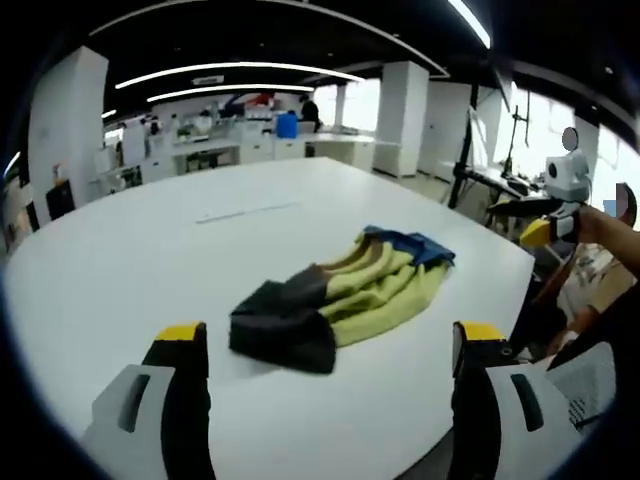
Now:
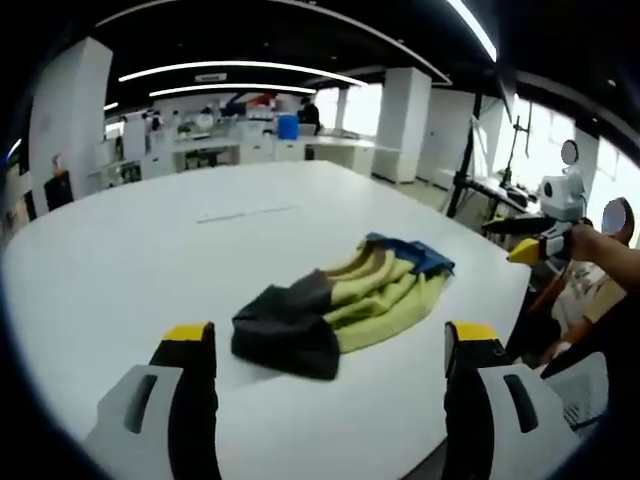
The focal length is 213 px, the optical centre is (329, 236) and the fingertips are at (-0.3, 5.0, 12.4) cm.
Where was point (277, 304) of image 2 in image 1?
[272, 299]
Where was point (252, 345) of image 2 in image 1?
[249, 340]
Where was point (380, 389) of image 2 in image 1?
[378, 383]
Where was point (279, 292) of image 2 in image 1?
[275, 287]
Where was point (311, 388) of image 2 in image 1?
[308, 382]
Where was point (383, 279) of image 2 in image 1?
[380, 271]
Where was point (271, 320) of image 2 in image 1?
[267, 315]
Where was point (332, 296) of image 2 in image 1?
[328, 290]
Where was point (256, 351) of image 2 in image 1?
[253, 345]
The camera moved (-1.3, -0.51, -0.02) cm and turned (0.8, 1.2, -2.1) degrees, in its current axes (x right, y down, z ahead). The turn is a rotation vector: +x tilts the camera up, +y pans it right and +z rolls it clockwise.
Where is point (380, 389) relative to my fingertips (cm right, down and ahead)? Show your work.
In image 1: (378, 383)
Lens distortion: too large to triangulate
Depth ≈ 17.9 cm
Right of the camera ≈ 5.5 cm
Down from the camera ≈ 16.4 cm
Offset = (right, down, depth) - fingertips = (5.5, 16.4, 17.9) - (-0.3, 5.0, 12.4) = (5.8, 11.4, 5.5) cm
Between the fingers? no
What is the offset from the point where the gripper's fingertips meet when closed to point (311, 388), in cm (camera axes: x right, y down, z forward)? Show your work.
In image 1: (308, 382)
Lens distortion: too large to triangulate
Depth ≈ 17.7 cm
Right of the camera ≈ -1.8 cm
Down from the camera ≈ 15.7 cm
Offset = (right, down, depth) - fingertips = (-1.8, 15.7, 17.7) - (-0.3, 5.0, 12.4) = (-1.5, 10.7, 5.3) cm
Between the fingers? no
